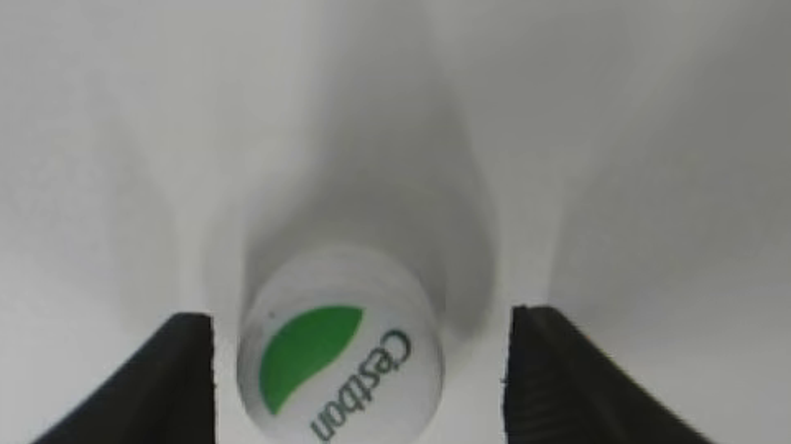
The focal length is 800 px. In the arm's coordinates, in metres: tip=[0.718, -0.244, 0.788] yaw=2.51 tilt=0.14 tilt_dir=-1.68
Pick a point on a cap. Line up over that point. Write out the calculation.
Cap: pixel (339, 375)
Where the gripper would land: (363, 370)
Error right in the picture ≈ -0.003 m
Error up in the picture ≈ 0.002 m
Picture right, in the arm's axes = (cos(yaw), sin(yaw)) = (cos(2.51), sin(2.51)) = (-0.807, 0.590)
Picture up, in the arm's axes = (-sin(yaw), cos(yaw)) = (-0.590, -0.807)
Move = error right × picture right + error up × picture up = -0.003 × (-0.807, 0.590) + 0.002 × (-0.590, -0.807) = (0.001, -0.003) m
Target = tip + move = (0.718, -0.244) + (0.001, -0.003) = (0.719, -0.247) m
Length of the move = √(0.001² + (-0.003)²) = 0.003 m
Already lined up (within 0.02 m)? 0.003 < 0.02, so yes
